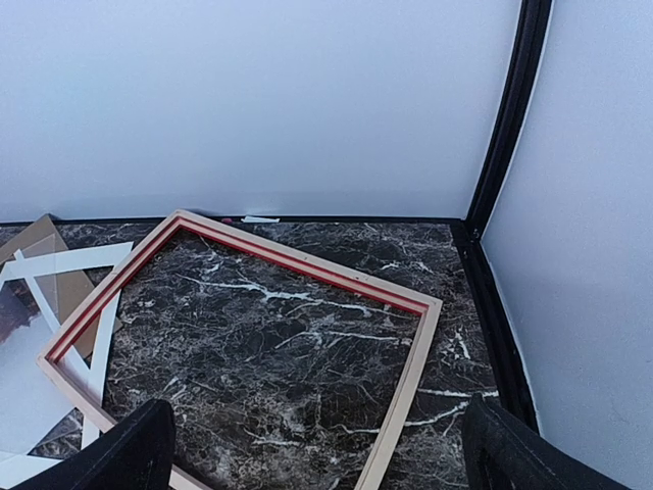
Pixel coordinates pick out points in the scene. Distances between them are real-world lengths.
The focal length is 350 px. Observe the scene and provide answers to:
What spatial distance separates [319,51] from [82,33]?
346mm

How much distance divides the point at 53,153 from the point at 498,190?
774 millimetres

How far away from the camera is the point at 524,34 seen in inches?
13.49

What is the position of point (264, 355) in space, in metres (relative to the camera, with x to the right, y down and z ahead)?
(-0.062, 0.129, 0.395)

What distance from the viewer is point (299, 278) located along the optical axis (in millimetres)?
480

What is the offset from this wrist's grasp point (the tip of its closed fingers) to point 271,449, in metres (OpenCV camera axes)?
(-0.047, 0.157, 0.222)

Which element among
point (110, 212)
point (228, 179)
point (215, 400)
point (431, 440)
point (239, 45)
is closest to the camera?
point (431, 440)

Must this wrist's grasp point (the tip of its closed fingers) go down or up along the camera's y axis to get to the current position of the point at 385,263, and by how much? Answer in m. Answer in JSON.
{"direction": "up", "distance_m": 0.026}

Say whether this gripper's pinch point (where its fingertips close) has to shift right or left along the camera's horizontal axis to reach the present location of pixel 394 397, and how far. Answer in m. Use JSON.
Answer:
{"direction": "right", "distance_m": 0.083}

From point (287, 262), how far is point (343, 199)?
0.152 m

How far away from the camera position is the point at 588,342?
0.934 feet

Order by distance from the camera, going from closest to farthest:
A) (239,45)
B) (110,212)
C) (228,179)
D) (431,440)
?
1. (431,440)
2. (239,45)
3. (228,179)
4. (110,212)

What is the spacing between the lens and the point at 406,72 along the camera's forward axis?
16.39 inches

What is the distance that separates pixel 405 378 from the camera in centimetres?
36.1

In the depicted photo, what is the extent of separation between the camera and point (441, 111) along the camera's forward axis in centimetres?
45.4

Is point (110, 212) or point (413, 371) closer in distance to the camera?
point (413, 371)

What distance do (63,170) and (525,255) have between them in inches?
30.74

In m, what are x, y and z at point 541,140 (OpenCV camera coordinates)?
(0.299, -0.141, 0.387)

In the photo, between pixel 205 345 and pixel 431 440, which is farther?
pixel 205 345

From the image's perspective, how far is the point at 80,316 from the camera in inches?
15.64

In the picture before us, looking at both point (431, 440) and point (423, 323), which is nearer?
point (431, 440)

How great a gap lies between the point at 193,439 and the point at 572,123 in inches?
21.77

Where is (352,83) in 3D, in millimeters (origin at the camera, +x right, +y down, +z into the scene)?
(47, -216, 431)

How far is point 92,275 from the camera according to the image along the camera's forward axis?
1.567 ft

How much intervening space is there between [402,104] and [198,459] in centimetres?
50.4

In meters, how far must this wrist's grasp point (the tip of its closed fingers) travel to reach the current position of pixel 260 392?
0.297

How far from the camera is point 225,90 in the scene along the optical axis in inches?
17.18
